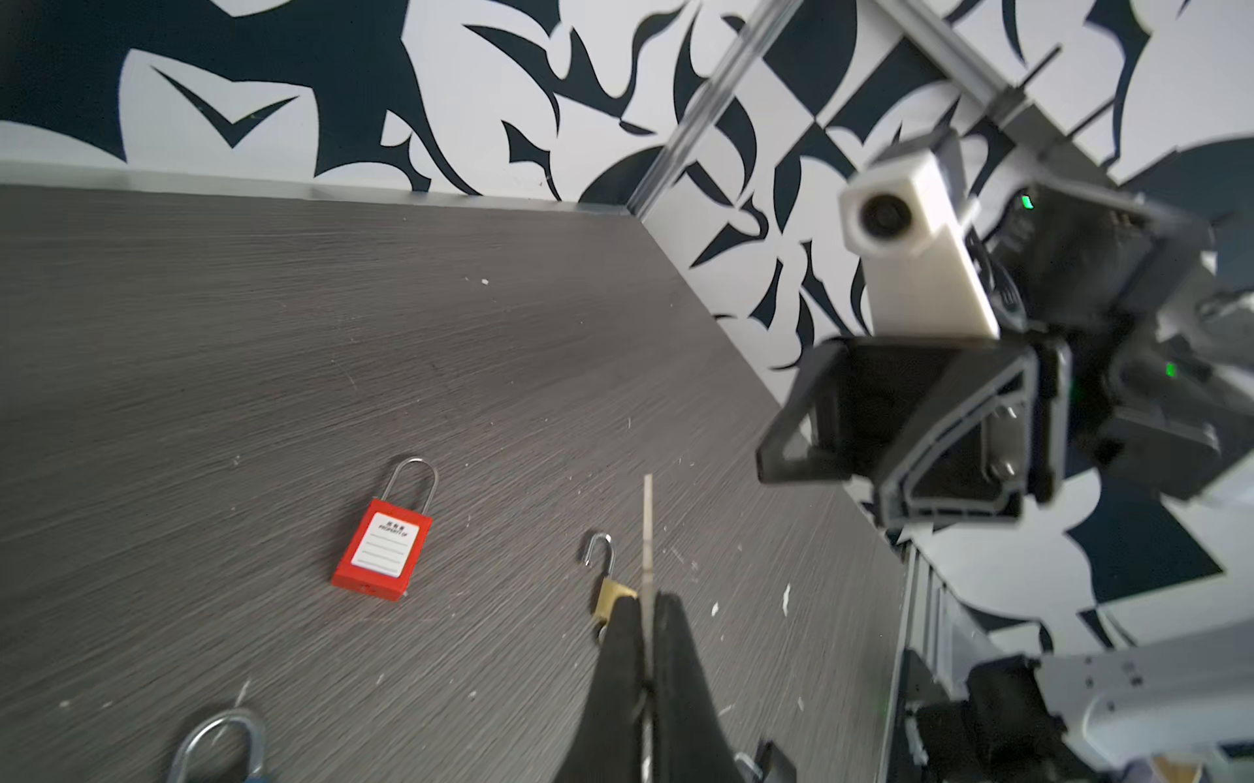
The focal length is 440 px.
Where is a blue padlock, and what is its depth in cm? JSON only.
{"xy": [241, 716], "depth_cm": 21.1}
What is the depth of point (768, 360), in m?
0.794
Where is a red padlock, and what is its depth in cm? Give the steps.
Location: (381, 558)
Edge pixels: (364, 514), (422, 544)
Size in pixels = √((422 − 364)² + (544 − 514)²) = 65 px
Physical size ≈ 3.9 cm
Distance from the camera = focal length × physical size / size in pixels = 440 × 3.9 / 65 = 26.4 cm
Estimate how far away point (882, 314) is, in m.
0.212
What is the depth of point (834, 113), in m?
0.649
